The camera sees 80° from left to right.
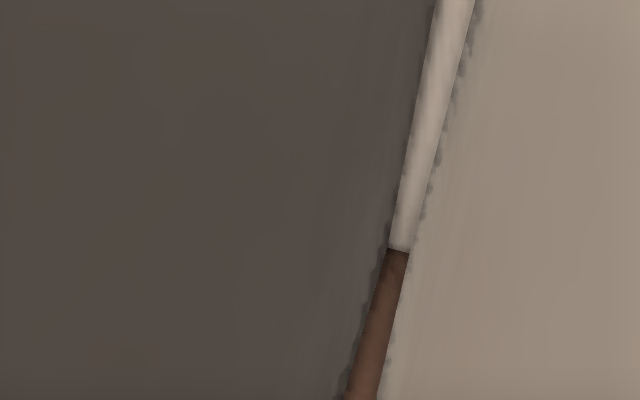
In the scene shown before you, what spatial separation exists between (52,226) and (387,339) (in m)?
1.43

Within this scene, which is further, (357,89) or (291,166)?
(357,89)

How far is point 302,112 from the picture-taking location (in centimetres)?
23.3

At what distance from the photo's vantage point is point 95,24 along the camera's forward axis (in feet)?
0.29

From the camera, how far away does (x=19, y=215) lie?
8.1cm

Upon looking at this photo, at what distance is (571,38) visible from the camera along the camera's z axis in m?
0.08

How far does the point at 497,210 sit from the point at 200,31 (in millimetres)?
106

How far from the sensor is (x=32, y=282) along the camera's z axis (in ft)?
0.29

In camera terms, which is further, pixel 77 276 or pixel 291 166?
pixel 291 166

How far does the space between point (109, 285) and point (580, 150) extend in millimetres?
118

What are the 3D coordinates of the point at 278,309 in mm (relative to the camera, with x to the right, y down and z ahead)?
(-31, 81, 284)

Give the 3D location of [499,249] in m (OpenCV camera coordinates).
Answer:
(0.044, 0.012, 0.095)

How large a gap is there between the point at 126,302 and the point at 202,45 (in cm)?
8.6

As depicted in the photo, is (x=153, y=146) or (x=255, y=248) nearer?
(x=153, y=146)

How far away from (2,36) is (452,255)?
175 mm

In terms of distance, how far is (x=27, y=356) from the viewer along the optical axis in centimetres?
9.1

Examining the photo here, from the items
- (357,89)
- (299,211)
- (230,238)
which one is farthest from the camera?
(357,89)

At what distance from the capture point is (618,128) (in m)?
0.05

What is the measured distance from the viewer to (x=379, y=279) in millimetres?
1591

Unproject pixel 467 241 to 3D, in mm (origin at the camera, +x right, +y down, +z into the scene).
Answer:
(57, 16, 148)

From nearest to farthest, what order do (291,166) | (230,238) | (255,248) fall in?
(230,238), (255,248), (291,166)

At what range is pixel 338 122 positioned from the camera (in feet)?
1.06

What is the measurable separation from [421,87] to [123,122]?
3.980 feet
